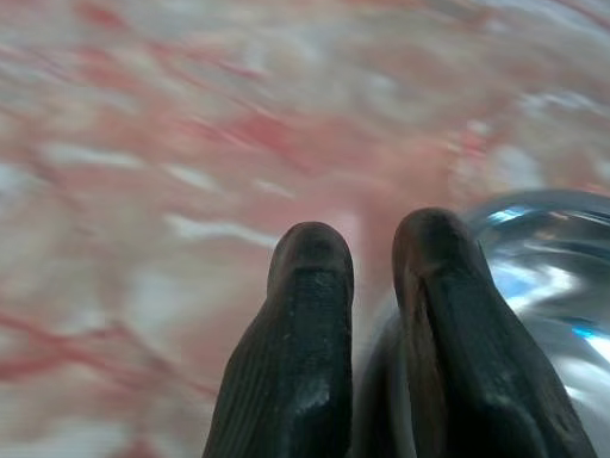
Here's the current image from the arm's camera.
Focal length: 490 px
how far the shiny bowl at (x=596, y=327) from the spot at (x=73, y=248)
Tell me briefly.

It's about 19.0 centimeters.

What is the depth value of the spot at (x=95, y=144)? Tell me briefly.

It's about 21.9 centimeters away.

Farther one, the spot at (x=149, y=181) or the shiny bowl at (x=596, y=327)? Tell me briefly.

The spot at (x=149, y=181) is further.

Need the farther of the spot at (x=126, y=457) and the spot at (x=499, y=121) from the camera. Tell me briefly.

Probably the spot at (x=499, y=121).

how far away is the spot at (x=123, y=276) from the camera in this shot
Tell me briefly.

About 17.8 centimeters.

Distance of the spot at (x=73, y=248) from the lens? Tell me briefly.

Depth: 18.2 centimeters.

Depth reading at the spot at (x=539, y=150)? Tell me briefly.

Roughly 26.7 centimeters.

